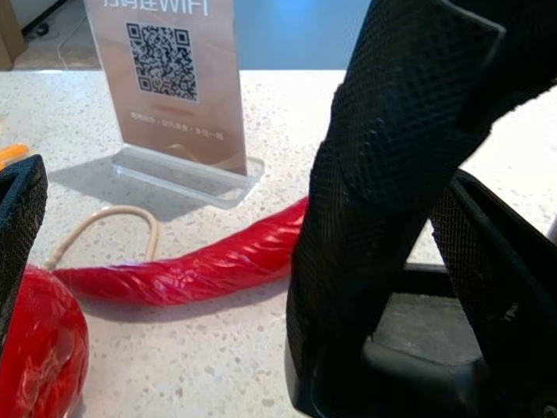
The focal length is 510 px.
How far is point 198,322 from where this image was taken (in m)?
0.243

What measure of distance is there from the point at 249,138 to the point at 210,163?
5.1 cm

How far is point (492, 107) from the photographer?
71 millimetres

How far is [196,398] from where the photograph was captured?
0.214 metres

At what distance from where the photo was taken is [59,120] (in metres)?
0.397

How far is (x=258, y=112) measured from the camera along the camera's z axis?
1.288ft

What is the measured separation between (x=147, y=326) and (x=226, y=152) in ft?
0.394

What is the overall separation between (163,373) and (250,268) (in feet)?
0.206

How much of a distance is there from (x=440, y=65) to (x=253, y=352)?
0.186m

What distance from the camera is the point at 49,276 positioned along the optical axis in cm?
18.4

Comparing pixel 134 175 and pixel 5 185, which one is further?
pixel 134 175

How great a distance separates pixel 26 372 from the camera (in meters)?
0.154

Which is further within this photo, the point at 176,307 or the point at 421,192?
the point at 176,307

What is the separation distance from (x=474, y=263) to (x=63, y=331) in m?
0.138

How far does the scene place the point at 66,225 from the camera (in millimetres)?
299

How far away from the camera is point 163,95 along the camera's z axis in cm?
30.5

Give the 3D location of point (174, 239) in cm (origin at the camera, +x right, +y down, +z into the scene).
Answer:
(-6.1, 1.8, 28.9)

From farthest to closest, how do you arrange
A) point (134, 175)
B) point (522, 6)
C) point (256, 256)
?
1. point (134, 175)
2. point (256, 256)
3. point (522, 6)

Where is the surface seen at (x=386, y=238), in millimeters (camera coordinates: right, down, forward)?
(18, 5, 89)

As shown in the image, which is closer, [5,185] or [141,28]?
[5,185]

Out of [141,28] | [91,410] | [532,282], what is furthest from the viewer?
[141,28]

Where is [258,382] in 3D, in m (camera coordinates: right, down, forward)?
(-0.009, 0.075, 0.220)

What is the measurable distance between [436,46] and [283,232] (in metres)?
0.187
